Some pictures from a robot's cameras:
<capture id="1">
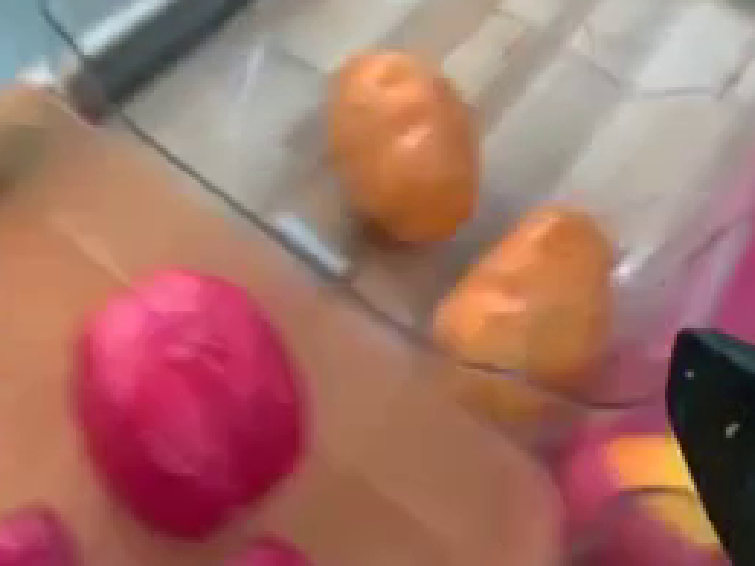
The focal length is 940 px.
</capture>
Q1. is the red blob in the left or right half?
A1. left

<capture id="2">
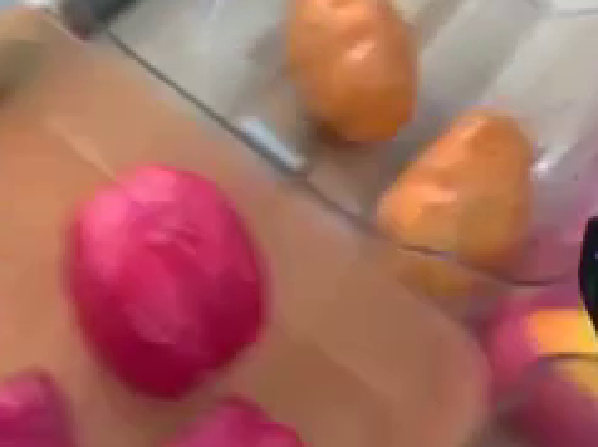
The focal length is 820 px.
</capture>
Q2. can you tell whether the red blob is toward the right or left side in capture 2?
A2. left

